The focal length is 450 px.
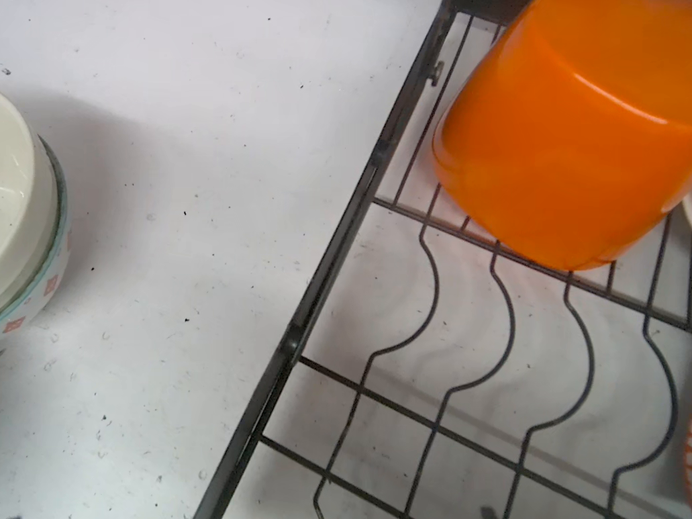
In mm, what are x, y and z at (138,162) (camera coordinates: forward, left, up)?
(262, 128, 56)

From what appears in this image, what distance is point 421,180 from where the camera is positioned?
11.12 inches

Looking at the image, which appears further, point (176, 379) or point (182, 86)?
point (182, 86)

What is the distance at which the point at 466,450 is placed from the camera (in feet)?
0.718

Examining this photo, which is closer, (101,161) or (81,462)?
(81,462)

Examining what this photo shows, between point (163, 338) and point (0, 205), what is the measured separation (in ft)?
0.356

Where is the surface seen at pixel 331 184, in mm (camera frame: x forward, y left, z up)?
(275, 11, 41)

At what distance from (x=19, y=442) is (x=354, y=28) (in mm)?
318

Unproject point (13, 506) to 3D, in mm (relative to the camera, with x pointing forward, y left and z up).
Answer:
(177, 152, -106)

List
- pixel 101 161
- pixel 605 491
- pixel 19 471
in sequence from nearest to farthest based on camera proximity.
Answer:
1. pixel 19 471
2. pixel 605 491
3. pixel 101 161

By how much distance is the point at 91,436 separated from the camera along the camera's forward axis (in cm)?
19.5

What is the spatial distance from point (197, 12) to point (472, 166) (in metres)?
0.228

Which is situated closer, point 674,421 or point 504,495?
point 504,495

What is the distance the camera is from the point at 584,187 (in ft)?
0.686

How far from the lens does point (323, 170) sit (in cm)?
27.8

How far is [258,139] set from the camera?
0.282m

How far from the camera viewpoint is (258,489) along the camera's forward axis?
199 millimetres

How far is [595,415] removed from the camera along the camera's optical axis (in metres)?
0.235

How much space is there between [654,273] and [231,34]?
281mm

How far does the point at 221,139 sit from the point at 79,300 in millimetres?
125

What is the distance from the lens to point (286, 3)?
33.8 centimetres

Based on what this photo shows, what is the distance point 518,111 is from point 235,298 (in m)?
0.152

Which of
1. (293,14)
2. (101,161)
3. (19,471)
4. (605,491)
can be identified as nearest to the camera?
(19,471)
